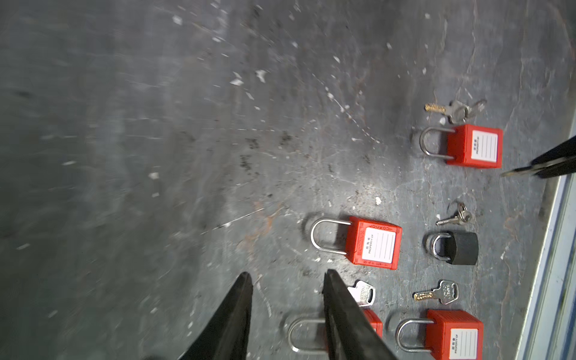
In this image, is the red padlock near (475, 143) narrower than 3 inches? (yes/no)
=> Yes.
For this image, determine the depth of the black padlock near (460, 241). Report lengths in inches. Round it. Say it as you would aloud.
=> Eight inches.
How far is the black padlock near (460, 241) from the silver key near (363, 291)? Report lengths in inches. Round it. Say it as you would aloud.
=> Four inches.
